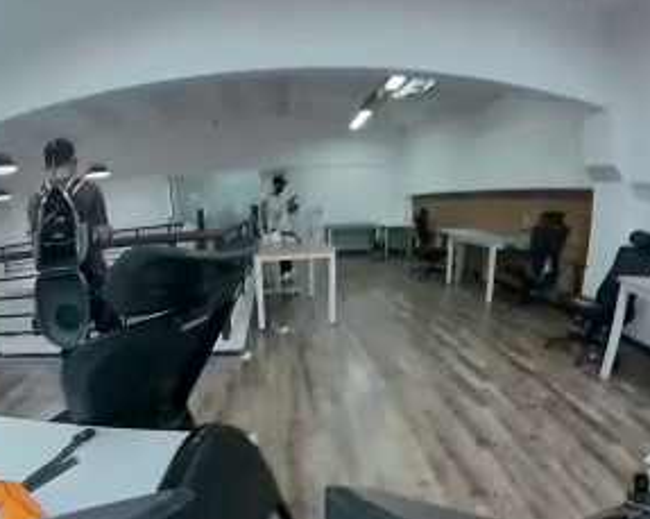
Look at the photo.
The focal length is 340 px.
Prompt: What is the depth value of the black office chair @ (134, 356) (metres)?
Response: roughly 0.54 metres

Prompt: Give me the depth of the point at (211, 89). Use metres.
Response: roughly 4.70 metres

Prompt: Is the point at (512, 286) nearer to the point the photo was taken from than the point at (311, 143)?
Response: yes

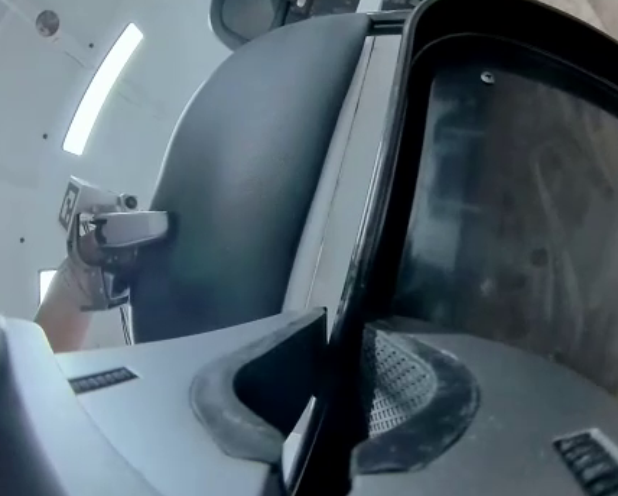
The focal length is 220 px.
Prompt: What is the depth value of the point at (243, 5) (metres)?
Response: roughly 0.26 metres

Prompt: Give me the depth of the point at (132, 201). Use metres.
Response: roughly 0.25 metres

